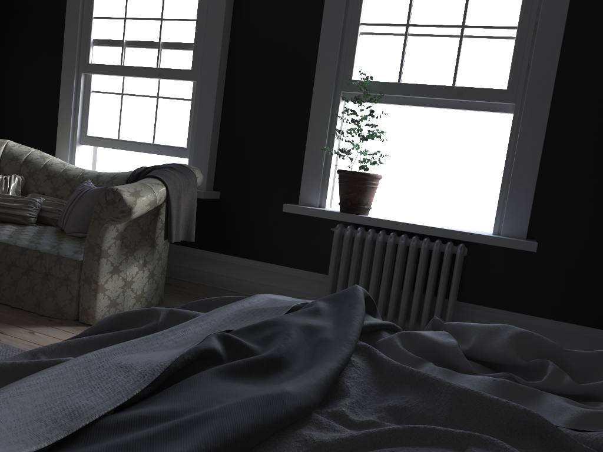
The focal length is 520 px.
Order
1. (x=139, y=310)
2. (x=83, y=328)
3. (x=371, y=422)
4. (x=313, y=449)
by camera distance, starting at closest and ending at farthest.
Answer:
(x=313, y=449)
(x=371, y=422)
(x=139, y=310)
(x=83, y=328)

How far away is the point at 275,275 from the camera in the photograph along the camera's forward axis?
478cm

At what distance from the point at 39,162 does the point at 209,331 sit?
4129 millimetres

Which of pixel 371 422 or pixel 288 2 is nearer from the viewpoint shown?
pixel 371 422

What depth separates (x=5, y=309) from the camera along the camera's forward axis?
3579 mm

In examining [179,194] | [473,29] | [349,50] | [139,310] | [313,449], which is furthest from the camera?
[349,50]

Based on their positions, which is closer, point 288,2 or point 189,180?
point 189,180

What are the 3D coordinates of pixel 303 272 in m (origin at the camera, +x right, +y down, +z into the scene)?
(0.02, 0.33, 4.70)

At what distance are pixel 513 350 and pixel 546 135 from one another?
9.74 ft

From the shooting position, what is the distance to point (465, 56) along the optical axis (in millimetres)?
4015

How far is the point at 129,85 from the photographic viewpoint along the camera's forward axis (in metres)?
5.21

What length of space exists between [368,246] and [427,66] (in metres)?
1.50

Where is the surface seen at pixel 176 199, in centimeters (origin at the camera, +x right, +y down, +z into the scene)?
(-88, -26, 368)

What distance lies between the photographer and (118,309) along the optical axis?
364cm

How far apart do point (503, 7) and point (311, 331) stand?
3.47m

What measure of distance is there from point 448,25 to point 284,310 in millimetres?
3207

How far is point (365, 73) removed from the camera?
409 cm

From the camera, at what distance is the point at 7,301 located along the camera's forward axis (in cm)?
368

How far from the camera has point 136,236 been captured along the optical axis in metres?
3.68

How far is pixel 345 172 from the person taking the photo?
4.15m

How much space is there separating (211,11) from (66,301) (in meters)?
2.84

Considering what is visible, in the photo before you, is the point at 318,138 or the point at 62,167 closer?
the point at 318,138

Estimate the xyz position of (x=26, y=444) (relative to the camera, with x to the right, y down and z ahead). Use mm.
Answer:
(-413, 312, 785)
